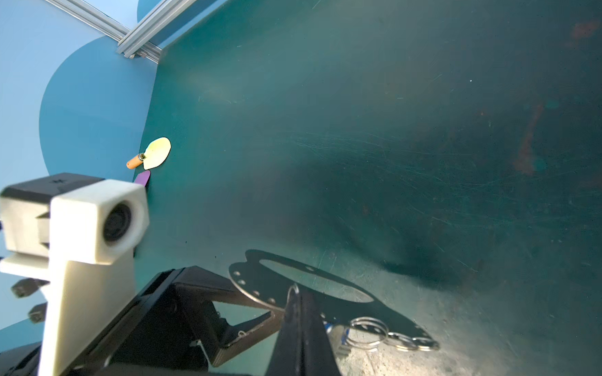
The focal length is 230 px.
The estimated depth of the spot at column 560, row 133 from the camera is 0.18m.
The spot at column 69, row 326 has a depth from the camera of 0.10m.
Measured point to point, the spot at column 570, row 143 and the spot at column 285, row 12 are 0.40m apart.
Comparing how far the spot at column 491, row 117 and the spot at column 570, row 143 are from the camera, the nearer is the spot at column 570, row 143.
